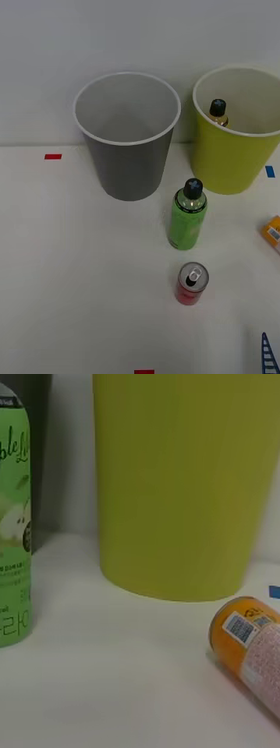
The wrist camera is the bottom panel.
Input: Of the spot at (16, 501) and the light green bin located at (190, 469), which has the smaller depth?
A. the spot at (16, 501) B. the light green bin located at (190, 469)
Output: A
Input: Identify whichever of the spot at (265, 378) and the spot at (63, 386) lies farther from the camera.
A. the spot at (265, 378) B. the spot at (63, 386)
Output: B
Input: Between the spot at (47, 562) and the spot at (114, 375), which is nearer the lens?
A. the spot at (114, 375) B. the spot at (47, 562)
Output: A
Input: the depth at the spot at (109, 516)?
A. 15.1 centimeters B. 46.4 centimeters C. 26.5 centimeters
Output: B
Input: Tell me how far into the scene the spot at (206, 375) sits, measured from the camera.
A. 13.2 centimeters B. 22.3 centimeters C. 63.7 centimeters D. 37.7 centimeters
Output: D
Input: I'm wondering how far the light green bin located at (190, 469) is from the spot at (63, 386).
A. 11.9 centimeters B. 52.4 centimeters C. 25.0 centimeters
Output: C
